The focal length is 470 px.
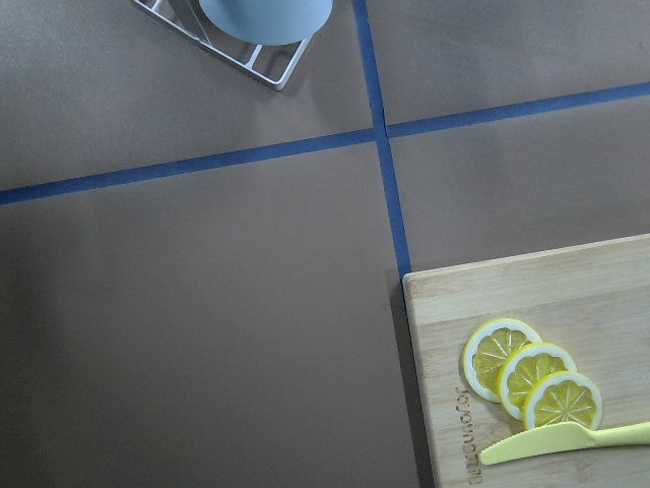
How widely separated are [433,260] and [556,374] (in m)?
0.115

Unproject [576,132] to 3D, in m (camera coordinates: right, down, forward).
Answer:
(0.187, -0.085, 0.352)

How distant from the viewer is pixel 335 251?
34.9 cm

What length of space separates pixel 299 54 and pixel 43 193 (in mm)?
213

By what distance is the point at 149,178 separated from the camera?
346mm

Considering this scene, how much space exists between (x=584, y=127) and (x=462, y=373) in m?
0.204

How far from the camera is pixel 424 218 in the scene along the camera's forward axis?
0.350m

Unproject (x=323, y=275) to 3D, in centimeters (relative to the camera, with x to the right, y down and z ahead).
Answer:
(-0.1, 2.1, 34.8)

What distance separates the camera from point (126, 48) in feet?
1.138

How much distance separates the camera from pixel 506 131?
35.1 cm

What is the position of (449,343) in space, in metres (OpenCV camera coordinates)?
(0.088, 0.069, 0.337)

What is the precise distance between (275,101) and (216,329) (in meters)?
0.174

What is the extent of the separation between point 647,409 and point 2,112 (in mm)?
518

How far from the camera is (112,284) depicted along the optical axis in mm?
345

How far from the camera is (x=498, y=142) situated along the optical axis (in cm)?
35.1

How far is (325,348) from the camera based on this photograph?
348 mm

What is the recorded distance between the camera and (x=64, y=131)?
13.59 inches

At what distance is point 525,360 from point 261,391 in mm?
190
